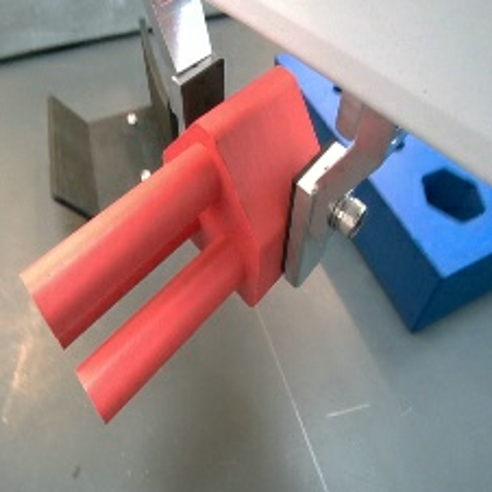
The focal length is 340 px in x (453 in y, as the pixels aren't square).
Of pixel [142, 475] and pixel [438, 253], pixel [142, 475] is lower.
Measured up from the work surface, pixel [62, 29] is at 0.017 m.
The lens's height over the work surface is 0.210 m.
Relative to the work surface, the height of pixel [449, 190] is 0.038 m.
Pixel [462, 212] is 0.032 m above the work surface.
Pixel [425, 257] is 0.047 m above the work surface.
